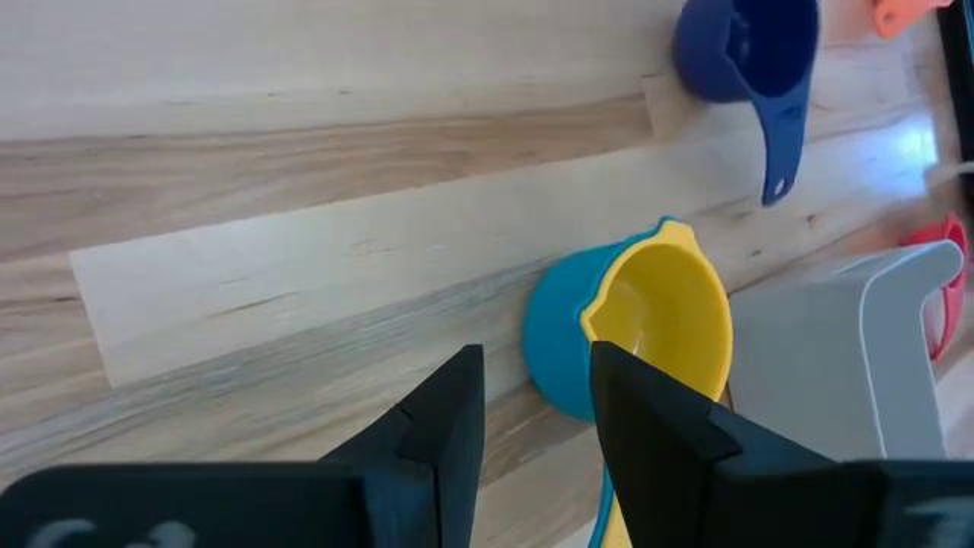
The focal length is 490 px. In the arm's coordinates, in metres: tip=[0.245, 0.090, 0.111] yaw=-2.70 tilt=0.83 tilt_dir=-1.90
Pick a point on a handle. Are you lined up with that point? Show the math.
Handle: pixel (778, 152)
Spot straight below the gripper: (359, 372)
Offset right in the image ≈ 0.216 m
Offset up in the image ≈ 0.126 m
Image right, in the arm's axes = (cos(yaw), sin(yaw)) = (cos(-2.70), sin(-2.70)) = (-0.904, -0.427)
Image up, in the arm's axes = (-sin(yaw), cos(yaw)) = (0.427, -0.904)
Move = offset right · image right + offset up · image up = 0.216 · (-0.904, -0.427) + 0.126 · (0.427, -0.904) = (-0.141, -0.206) m
Target = tip + move = (0.245, 0.090) + (-0.141, -0.206) = (0.104, -0.116) m
Length of the move = √((-0.141)² + (-0.206)²) = 0.250 m
Lined up (within 0.02 m)? 0.250 ≥ 0.02, so no
